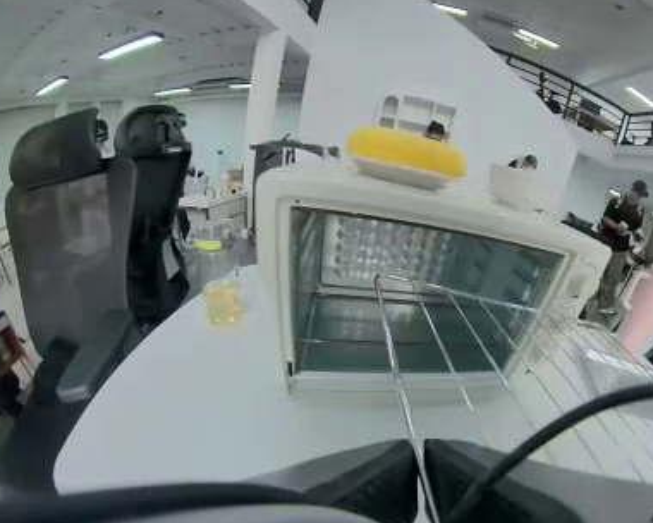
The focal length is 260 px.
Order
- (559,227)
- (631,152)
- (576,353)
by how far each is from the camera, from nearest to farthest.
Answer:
(559,227) → (576,353) → (631,152)

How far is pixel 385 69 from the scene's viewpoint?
9.937 ft

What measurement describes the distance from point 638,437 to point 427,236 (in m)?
0.57

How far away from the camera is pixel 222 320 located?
1.518 ft

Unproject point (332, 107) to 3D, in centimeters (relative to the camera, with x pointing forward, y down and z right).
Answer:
(338.8, -205.2, -1.9)

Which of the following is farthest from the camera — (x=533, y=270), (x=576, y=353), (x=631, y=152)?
(x=631, y=152)

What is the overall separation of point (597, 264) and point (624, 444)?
329mm

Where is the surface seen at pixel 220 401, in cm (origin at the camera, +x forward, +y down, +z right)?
(31.1, 17.0, -14.5)

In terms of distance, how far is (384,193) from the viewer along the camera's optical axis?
219 millimetres

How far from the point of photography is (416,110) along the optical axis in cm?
306.0

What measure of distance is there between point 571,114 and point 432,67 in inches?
124.46

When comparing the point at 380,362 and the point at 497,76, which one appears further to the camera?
the point at 497,76

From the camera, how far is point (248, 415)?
11.41 inches

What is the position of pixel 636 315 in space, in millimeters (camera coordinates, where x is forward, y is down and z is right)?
(323, 99, 737)

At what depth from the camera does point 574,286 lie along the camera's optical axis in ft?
0.74

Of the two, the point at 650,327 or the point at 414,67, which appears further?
the point at 414,67

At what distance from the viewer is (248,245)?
3044mm

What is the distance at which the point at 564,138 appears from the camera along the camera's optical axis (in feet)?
8.23

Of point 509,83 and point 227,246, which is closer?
point 227,246

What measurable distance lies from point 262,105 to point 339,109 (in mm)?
1023

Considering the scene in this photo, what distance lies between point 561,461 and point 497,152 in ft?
12.35

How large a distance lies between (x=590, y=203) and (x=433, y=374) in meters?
5.63

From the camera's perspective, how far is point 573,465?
0.552ft
